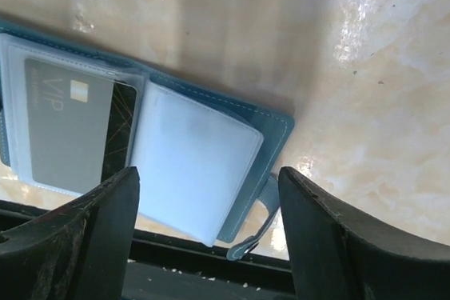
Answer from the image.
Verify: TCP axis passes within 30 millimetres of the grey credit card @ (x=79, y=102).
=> no
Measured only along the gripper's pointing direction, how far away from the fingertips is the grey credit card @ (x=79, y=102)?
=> 3.9 centimetres
